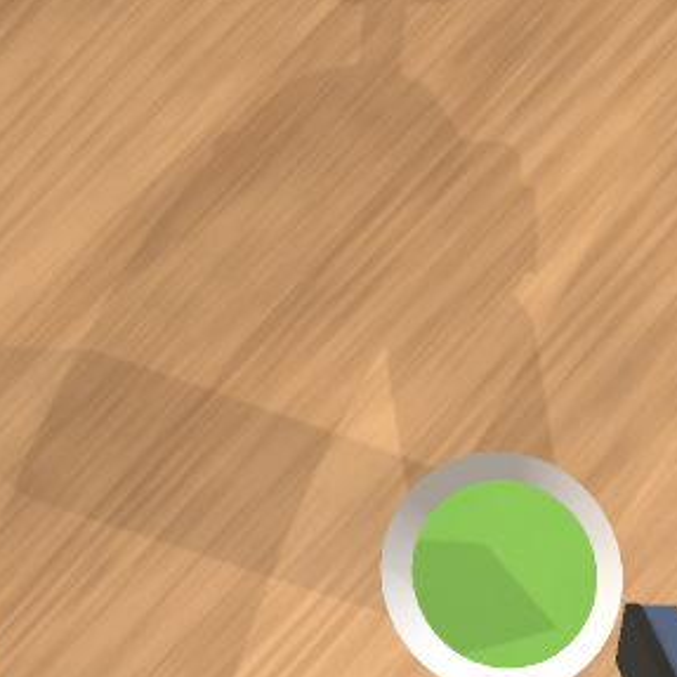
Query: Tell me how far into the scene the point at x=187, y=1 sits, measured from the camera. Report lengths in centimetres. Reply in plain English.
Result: The camera is 35.6 centimeters from the point at x=187, y=1.
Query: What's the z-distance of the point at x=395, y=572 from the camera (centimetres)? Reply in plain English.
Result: I'd estimate 15.5 centimeters.
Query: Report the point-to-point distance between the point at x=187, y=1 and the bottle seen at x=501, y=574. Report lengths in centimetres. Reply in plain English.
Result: I get 32.1 centimeters.
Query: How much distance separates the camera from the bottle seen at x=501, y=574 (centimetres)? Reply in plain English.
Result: The camera is 11.8 centimeters from the bottle seen at x=501, y=574.
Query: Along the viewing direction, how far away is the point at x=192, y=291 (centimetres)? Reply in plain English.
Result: Looks like 31.1 centimeters.
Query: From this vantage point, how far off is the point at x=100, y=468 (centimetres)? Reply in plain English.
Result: Roughly 29.6 centimeters.
